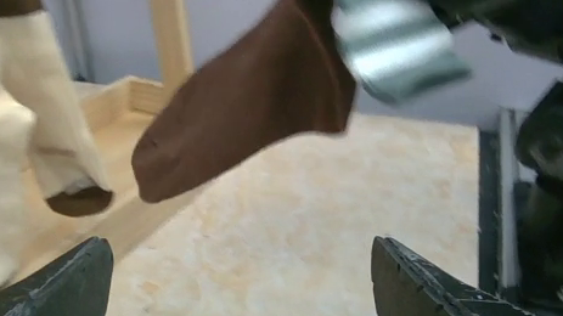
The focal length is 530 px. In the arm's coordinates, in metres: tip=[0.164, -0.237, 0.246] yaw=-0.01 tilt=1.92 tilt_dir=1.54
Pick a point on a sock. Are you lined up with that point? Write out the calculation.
Sock: at (68, 167)
Where the gripper would land if lowered vertically: below the picture
Error right in the picture: about -0.146 m
Error up in the picture: about 0.254 m
Picture right, in the arm's axes = (cos(yaw), sin(yaw)) = (cos(-0.01), sin(-0.01)) = (1.000, -0.010)
Picture up, in the arm's axes = (-sin(yaw), cos(yaw)) = (0.010, 1.000)
Move = error right * picture right + error up * picture up = -0.146 * (1.000, -0.010) + 0.254 * (0.010, 1.000) = (-0.143, 0.255) m
Goal = tip + move = (0.164, -0.237) + (-0.143, 0.255) = (0.021, 0.018) m
Distance to move = sqrt((-0.143)^2 + 0.255^2) = 0.292 m
Lined up (within 0.02 m)? 0.292 >= 0.02, so no
